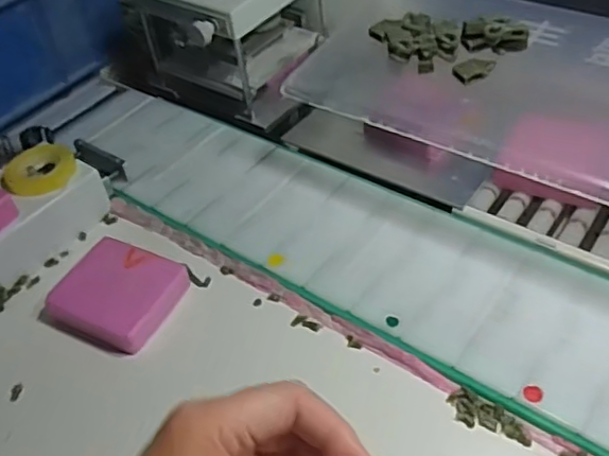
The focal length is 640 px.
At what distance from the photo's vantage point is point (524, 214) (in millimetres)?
483

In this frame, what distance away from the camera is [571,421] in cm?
35.5

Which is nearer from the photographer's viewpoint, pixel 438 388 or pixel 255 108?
pixel 438 388

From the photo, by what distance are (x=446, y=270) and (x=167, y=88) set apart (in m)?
0.372

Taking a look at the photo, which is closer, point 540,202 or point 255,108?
point 540,202

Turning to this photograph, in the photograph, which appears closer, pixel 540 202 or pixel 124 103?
pixel 540 202

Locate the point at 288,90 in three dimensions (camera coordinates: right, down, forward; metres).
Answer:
(-0.012, -0.099, 0.464)

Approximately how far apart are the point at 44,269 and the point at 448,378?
1.020 ft

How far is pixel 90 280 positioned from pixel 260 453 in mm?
236

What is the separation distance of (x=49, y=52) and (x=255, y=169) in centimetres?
27.2

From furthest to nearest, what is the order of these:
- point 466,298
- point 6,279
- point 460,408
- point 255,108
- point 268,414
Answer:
point 255,108 > point 6,279 > point 466,298 > point 460,408 > point 268,414

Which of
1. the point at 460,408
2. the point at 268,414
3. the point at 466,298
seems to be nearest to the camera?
the point at 268,414

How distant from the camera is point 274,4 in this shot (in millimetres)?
552

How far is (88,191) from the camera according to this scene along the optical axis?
1.648 feet

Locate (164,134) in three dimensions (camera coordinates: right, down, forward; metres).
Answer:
(-0.126, -0.085, 0.579)

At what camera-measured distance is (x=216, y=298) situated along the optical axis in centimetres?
45.5

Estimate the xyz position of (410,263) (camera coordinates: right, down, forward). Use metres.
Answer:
(0.073, 0.025, 0.442)

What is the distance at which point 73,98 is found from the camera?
2.222ft

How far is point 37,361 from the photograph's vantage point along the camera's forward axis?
42.9 centimetres

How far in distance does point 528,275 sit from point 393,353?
0.357ft

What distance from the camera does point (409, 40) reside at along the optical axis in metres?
0.451

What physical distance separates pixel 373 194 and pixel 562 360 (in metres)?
0.188

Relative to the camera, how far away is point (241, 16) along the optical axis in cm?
53.2
